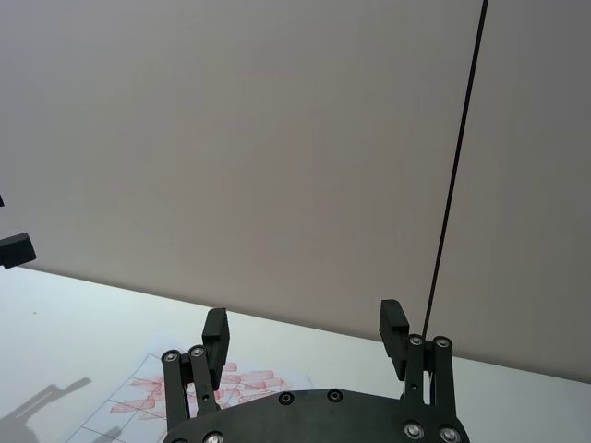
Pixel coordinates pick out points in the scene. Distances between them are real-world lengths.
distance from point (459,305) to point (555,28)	28.4 centimeters
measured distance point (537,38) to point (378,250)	24.7 centimeters
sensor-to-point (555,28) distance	29.9 centimeters
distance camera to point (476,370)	41.3 centimeters
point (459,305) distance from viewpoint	41.5 centimeters
